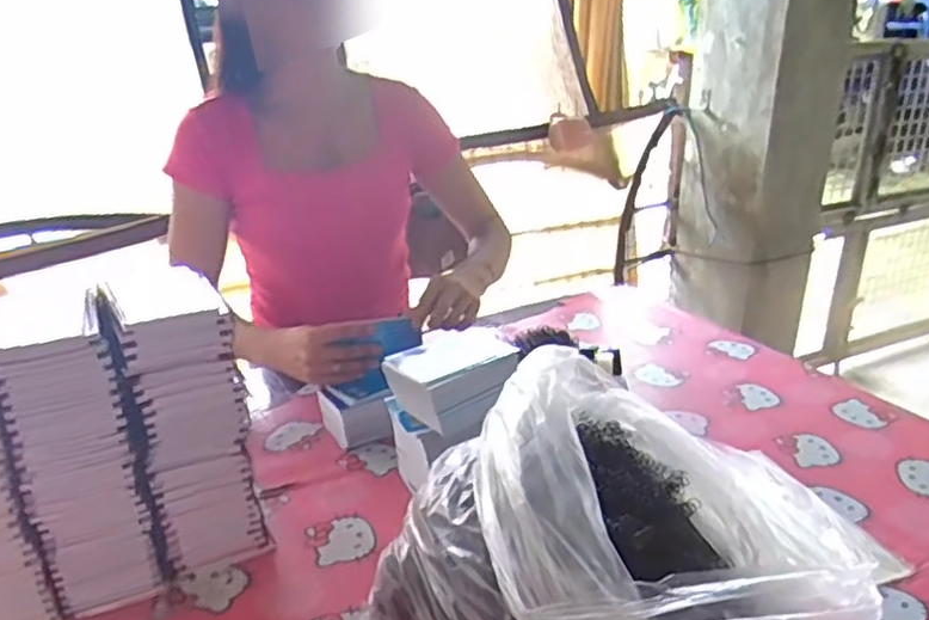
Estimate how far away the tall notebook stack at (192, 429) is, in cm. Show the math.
Edge pixels: (152, 265), (218, 564)
Real span ≈ 31.7 cm
Apparent span = sqrt((218 - 152)^2 + (564 - 265)^2) = 306 px
Focal length ≈ 760 px
Depth = focal length * real span / apparent span = 760 * 31.7 / 306 = 78.7 cm
